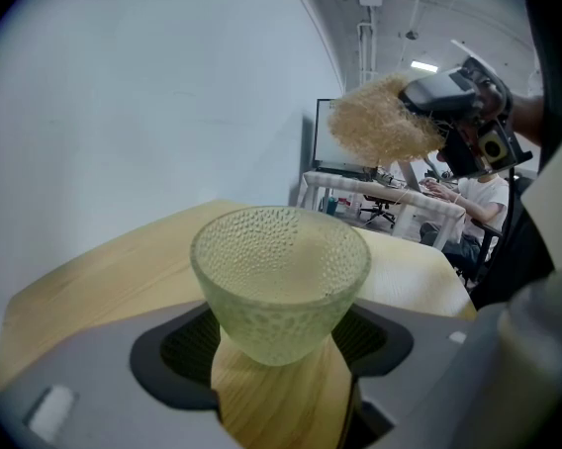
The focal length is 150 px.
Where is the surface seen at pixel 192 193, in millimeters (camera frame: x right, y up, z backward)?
(-244, 87, -370)

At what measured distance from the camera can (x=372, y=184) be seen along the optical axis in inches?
29.17

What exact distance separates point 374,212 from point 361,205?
0.820 feet

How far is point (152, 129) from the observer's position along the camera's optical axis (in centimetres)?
22.6

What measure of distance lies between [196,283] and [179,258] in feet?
0.20

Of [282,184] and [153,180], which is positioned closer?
[153,180]

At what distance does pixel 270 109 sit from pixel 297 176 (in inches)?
19.36

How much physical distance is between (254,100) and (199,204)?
44.0 cm

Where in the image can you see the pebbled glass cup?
(281, 274)

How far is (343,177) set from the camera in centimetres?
81.7

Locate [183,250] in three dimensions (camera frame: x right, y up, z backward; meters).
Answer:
(-0.151, -0.041, -0.205)

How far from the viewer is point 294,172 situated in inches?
36.66

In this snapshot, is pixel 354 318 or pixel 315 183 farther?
pixel 315 183

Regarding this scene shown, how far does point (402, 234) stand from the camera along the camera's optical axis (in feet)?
5.38

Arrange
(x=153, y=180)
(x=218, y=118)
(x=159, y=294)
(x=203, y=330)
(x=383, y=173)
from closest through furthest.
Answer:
1. (x=203, y=330)
2. (x=159, y=294)
3. (x=153, y=180)
4. (x=218, y=118)
5. (x=383, y=173)

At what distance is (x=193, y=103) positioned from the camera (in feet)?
0.93

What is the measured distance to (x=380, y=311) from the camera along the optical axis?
0.247 feet

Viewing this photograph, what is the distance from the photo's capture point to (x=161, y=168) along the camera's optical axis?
0.904 ft
